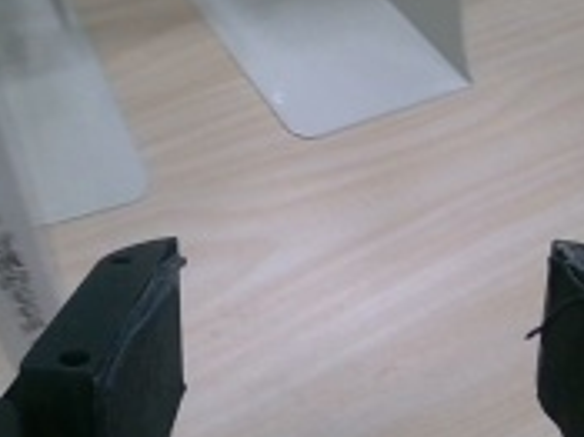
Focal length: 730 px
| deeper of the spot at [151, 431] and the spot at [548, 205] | the spot at [548, 205] |
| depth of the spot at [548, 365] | 10.4 cm |
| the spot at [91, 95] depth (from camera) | 28.7 cm |
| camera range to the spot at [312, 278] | 24.0 cm |
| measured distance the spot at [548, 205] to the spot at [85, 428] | 23.2 cm |
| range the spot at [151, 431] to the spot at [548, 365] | 5.7 cm |
